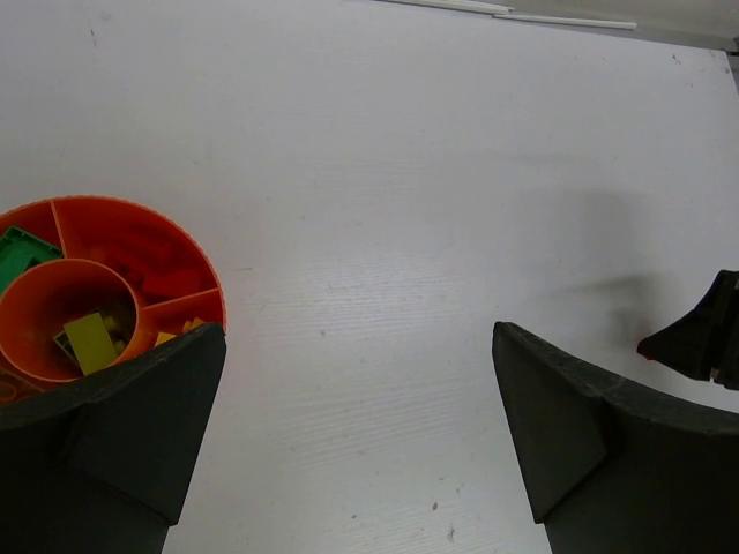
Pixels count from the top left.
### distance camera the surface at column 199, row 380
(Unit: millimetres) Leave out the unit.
131

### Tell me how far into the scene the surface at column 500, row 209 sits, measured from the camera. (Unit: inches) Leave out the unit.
18.1

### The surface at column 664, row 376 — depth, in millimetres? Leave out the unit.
484

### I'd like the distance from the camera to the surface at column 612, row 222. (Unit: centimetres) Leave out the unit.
50.6

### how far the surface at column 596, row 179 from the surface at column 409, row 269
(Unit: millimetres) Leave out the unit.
264

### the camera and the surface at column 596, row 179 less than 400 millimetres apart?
no

